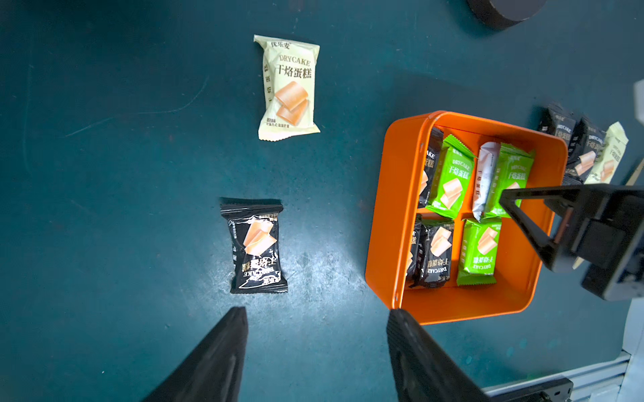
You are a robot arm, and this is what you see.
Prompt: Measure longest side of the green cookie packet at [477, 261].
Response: 7.7 centimetres

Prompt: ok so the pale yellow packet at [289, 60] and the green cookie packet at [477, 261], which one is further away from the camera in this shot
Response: the green cookie packet

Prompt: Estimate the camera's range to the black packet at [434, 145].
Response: 23.5 centimetres

